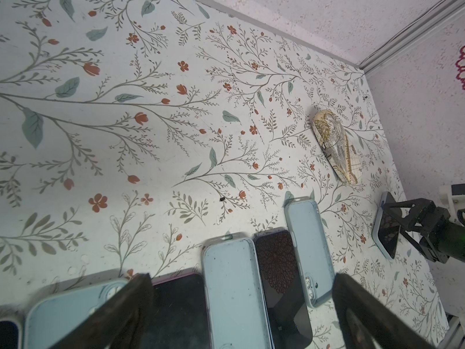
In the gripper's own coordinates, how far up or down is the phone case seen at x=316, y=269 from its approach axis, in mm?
183 mm down

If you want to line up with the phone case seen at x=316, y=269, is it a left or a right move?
right

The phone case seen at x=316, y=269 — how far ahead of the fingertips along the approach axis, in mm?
151 mm

